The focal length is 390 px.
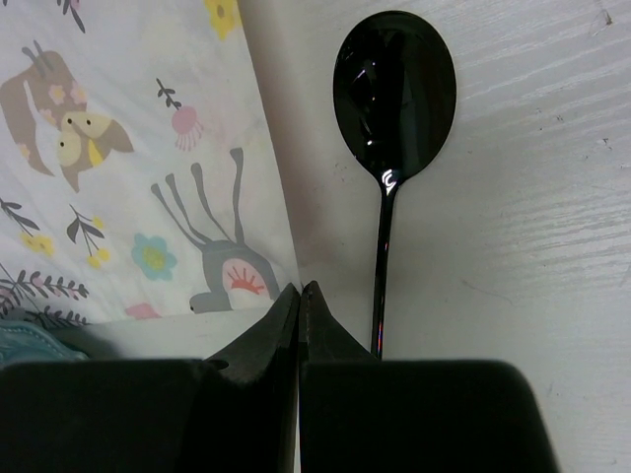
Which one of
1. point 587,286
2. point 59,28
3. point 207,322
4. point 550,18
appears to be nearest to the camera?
point 550,18

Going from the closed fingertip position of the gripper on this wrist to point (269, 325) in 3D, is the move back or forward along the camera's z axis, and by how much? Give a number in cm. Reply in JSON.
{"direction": "back", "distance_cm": 5.1}

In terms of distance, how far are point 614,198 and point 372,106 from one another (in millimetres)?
82

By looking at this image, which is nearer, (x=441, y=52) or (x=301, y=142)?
(x=441, y=52)

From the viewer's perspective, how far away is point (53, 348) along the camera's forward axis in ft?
0.792

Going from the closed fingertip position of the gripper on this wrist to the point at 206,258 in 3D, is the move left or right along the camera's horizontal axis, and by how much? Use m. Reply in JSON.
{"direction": "left", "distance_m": 0.048}

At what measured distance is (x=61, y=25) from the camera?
0.521 feet

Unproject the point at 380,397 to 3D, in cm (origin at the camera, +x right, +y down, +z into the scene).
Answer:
(0.5, 1.3, 3.2)

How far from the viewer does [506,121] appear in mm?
122

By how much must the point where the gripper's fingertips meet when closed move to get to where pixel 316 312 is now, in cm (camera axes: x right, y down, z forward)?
(0.5, 0.1, -4.1)

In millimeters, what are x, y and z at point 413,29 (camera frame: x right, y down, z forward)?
(29, -63, 116)

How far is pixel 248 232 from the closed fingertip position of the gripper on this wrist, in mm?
40

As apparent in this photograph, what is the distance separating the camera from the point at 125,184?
7.26 inches

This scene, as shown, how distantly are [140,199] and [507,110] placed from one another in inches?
6.26

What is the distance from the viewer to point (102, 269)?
0.217 m

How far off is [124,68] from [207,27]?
0.146 ft

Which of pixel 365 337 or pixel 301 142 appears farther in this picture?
pixel 365 337

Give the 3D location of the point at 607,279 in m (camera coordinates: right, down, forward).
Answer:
(0.099, 0.014, 0.131)

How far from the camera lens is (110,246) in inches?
8.12

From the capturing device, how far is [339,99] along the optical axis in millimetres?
128

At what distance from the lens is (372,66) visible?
12.2 centimetres

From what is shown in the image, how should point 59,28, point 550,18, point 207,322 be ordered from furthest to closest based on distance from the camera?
point 207,322 → point 59,28 → point 550,18

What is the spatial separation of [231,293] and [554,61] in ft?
0.517

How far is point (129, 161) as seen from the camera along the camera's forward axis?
0.177m

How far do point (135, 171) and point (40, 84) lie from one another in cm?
5.9

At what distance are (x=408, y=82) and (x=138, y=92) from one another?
4.32 inches

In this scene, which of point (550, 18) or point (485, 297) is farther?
point (485, 297)
